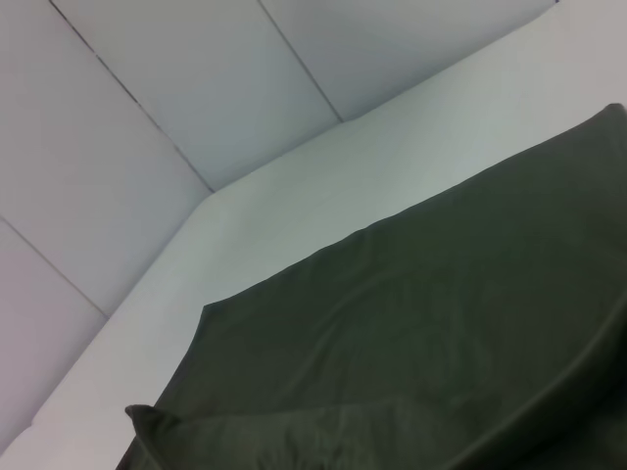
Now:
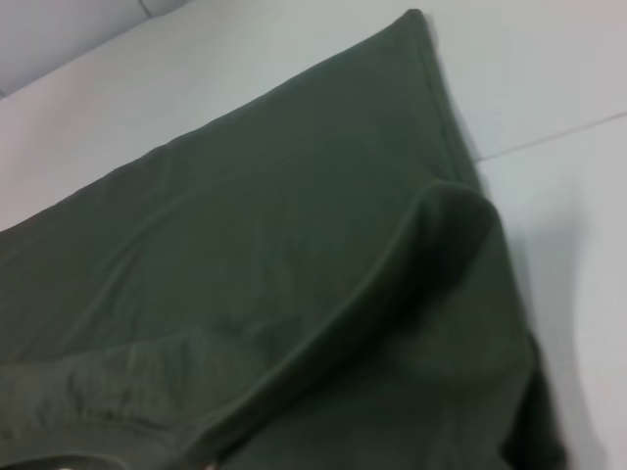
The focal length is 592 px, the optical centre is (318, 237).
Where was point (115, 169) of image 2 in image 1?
[320, 250]
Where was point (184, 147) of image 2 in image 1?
[383, 231]
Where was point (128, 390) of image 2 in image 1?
[339, 446]
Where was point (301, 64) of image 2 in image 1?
[495, 156]
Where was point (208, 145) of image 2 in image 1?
[405, 230]
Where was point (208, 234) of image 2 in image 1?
[407, 311]
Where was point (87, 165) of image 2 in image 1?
[296, 246]
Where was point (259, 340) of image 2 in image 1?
[461, 412]
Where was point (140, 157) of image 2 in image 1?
[342, 239]
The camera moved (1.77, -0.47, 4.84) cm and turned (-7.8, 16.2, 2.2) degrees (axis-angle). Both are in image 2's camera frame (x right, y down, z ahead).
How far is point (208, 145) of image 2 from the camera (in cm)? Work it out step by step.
In image 1: (405, 230)
Lens distortion: small
With the camera's turn undone = (405, 230) rotated by (7.8, -16.2, -2.2) degrees = (234, 148)
Parallax in x = 234 − 208 = 26 px
Pixels from centre = 234 − 318 = -84 px
Depth = (focal length × move right − pixels from centre × move ahead) / parallax = (592 × 1.77 − (-84) × 4.84) / 26 = (1047.84 − (-406.56)) / 26 = 1454.4 / 26 = 55.9 cm
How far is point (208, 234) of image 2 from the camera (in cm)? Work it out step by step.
In image 1: (407, 311)
Lens distortion: small
With the camera's turn undone = (407, 311) rotated by (7.8, -16.2, -2.2) degrees = (239, 229)
Parallax in x = 239 − 208 = 31 px
Pixels from centre = 239 − 318 = -79 px
Depth = (focal length × move right − pixels from centre × move ahead) / parallax = (592 × 1.77 − (-79) × 4.84) / 31 = (1047.84 − (-382.36)) / 31 = 1430.2 / 31 = 46.1 cm
